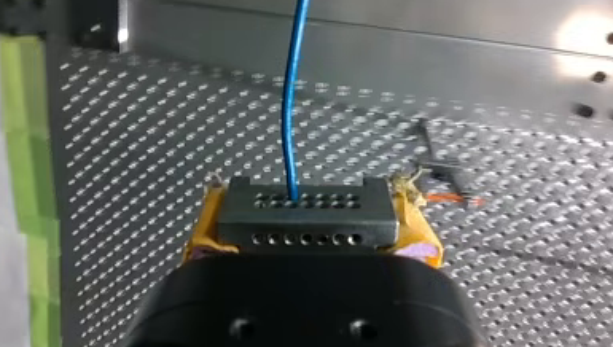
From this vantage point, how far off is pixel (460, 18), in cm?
41.9 cm.
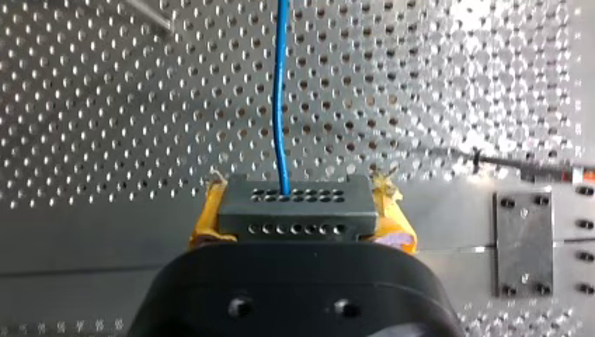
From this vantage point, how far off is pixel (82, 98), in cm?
41.7 cm.
